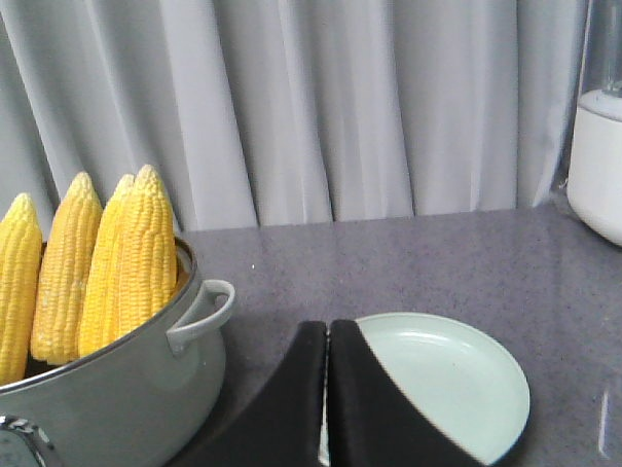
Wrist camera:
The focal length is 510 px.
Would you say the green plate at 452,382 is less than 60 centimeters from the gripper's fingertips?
Yes

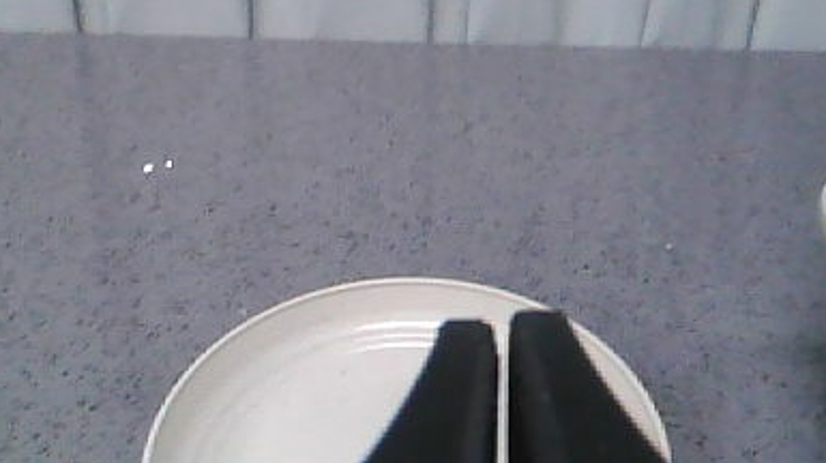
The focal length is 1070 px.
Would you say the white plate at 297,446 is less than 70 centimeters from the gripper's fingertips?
Yes

